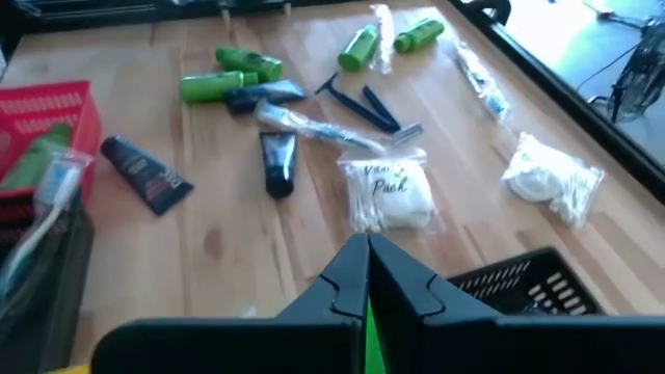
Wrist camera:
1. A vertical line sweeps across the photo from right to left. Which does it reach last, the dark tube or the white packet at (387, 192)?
The dark tube.
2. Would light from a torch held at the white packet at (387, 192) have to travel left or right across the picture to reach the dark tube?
Left.
